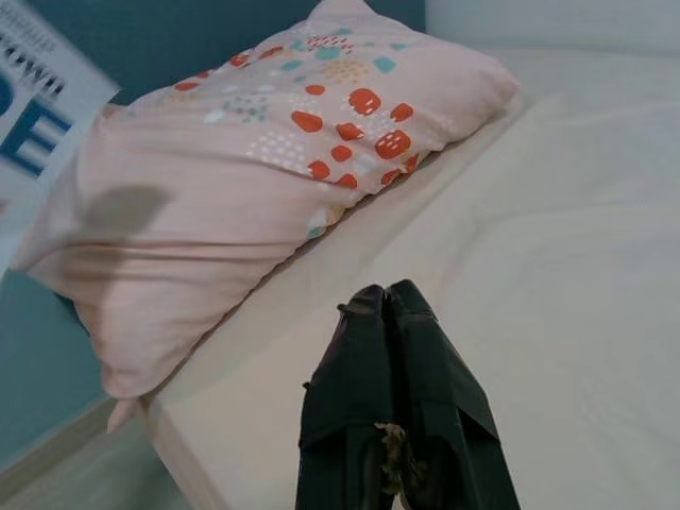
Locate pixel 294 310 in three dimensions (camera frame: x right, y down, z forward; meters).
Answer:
(-0.041, 0.055, 0.392)

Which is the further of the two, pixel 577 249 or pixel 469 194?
pixel 469 194

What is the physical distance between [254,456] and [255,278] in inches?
6.58

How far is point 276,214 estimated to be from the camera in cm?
41.1

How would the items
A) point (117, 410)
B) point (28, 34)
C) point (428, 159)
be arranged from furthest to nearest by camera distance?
point (428, 159) → point (117, 410) → point (28, 34)

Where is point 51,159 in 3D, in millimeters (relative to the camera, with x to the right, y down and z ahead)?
(-176, -55, 262)

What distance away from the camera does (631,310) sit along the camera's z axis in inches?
12.34

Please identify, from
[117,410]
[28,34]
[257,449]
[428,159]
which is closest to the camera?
[28,34]

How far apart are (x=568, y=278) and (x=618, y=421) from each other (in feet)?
0.41

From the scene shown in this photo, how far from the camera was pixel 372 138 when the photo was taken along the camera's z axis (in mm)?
467

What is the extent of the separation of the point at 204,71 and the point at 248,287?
0.35 metres

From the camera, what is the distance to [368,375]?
0.227 feet

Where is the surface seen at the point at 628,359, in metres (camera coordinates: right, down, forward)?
(0.191, 0.072, 0.284)

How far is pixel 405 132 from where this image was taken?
1.615 ft

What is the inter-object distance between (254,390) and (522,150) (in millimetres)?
415

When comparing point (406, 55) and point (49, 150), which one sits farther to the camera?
point (406, 55)

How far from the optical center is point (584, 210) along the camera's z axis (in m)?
0.41

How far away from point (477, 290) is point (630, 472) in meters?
0.16

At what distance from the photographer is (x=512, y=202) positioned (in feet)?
1.47

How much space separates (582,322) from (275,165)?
291mm

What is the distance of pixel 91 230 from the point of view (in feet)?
1.20

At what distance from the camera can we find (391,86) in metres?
0.49

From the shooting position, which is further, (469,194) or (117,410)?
(469,194)
